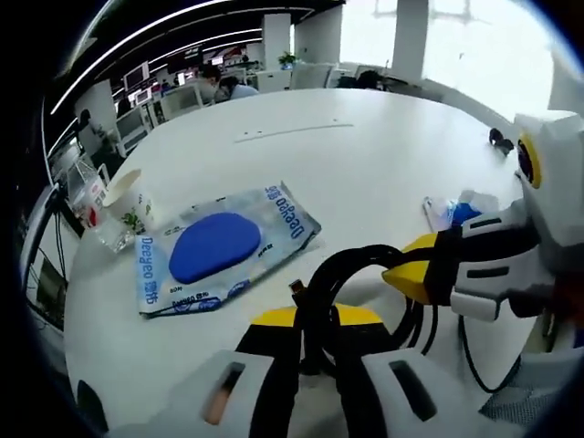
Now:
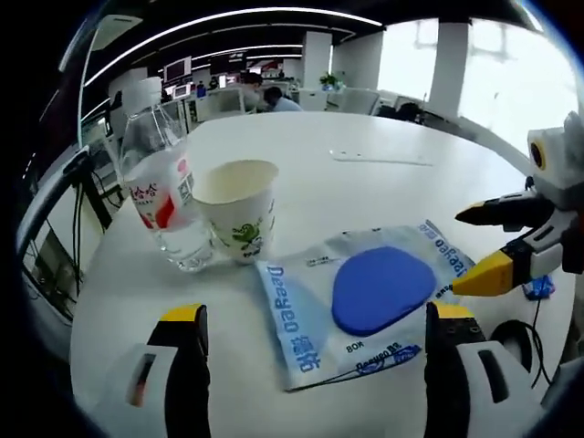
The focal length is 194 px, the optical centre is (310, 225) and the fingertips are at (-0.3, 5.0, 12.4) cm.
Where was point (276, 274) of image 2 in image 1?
[147, 242]
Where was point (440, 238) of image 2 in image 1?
[283, 197]
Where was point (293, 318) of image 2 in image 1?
[150, 269]
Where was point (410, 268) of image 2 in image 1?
[237, 229]
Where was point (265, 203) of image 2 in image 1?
[134, 198]
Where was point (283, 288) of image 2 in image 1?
[149, 251]
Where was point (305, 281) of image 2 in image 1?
[163, 245]
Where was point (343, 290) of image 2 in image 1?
[179, 250]
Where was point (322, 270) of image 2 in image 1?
[173, 236]
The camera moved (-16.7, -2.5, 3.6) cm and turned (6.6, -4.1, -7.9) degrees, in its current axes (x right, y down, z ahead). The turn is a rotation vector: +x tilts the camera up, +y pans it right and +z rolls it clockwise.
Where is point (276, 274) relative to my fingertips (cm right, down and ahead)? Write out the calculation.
Same point in image 1: (147, 242)
Lens distortion: too large to triangulate
Estimated depth ≈ 15.6 cm
Right of the camera ≈ -2.8 cm
Down from the camera ≈ 4.1 cm
From the fingertips = (right, down, depth) − fingertips = (-2.8, 4.1, 15.6) − (-0.3, 5.0, 12.4) = (-2.5, -0.9, 3.2) cm
Would the fingertips close on that exact spot? no
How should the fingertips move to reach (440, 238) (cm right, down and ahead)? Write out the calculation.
Same point in image 1: (283, 197)
Lens distortion: too large to triangulate
Estimated depth ≈ 19.5 cm
Right of the camera ≈ 15.7 cm
Down from the camera ≈ 1.6 cm
From the fingertips = (right, down, depth) − fingertips = (15.7, 1.6, 19.5) − (-0.3, 5.0, 12.4) = (16.0, -3.4, 7.1) cm
Would the fingertips close on that exact spot? no
